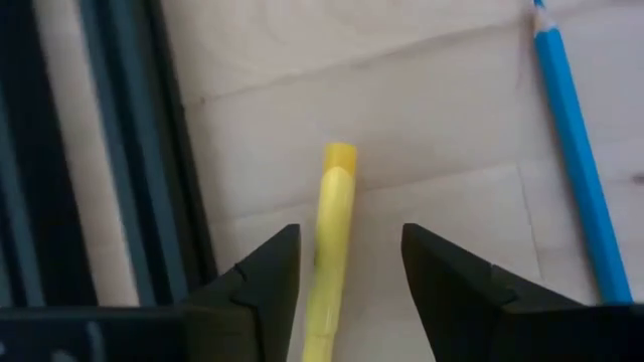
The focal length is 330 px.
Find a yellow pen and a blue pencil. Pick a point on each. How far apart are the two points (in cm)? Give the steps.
Yellow pen: at (331, 241), depth ≈ 10.3 cm
Blue pencil: at (574, 151), depth ≈ 10.0 cm
Offset across the image ≈ 8.0 cm
Depth offset = 10.3 − 10.0 = 0.3 cm
Distance = √(offset across the image² + depth offset²) = √(8.0² + 0.3²) = 8.0 cm
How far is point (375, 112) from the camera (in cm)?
11.1
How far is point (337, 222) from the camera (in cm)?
10.3
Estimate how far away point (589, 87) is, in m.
0.102
